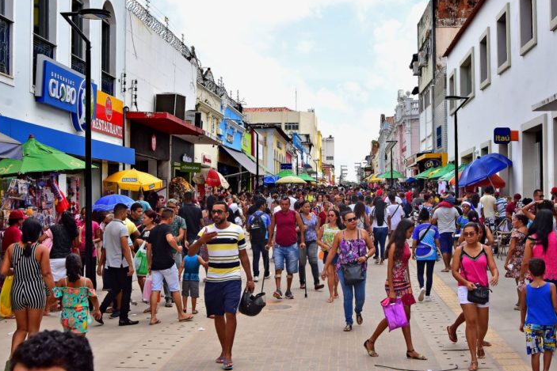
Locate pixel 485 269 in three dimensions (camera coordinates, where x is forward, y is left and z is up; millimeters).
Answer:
(6861, -2205, -896)

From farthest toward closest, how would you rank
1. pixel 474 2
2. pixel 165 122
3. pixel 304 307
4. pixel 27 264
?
pixel 474 2 → pixel 165 122 → pixel 304 307 → pixel 27 264

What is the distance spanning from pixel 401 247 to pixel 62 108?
1086cm

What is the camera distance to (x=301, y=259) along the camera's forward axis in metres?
12.3

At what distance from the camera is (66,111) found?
1611 centimetres

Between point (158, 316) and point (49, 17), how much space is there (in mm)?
8829

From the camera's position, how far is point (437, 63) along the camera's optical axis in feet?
140

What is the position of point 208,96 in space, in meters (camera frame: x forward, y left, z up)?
(34.17, 3.71, 4.72)

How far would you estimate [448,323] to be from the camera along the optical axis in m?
9.24

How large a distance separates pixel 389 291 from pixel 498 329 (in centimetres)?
233

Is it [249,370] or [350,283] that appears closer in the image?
[249,370]

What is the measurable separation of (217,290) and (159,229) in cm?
268

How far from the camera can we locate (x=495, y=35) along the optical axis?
2369cm

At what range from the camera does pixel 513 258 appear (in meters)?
9.48

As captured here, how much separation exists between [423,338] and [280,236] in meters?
3.99

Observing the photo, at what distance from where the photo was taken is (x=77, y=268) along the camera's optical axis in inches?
258

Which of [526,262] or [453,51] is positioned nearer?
[526,262]

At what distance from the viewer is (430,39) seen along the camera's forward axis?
44548 mm

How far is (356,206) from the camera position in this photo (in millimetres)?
13344

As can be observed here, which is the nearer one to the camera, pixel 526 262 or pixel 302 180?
pixel 526 262

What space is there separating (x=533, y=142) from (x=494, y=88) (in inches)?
176

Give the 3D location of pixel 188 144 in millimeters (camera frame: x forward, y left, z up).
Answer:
(30302, 4270, 1947)

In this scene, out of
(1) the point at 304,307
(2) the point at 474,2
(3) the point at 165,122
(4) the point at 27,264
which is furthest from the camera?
(2) the point at 474,2
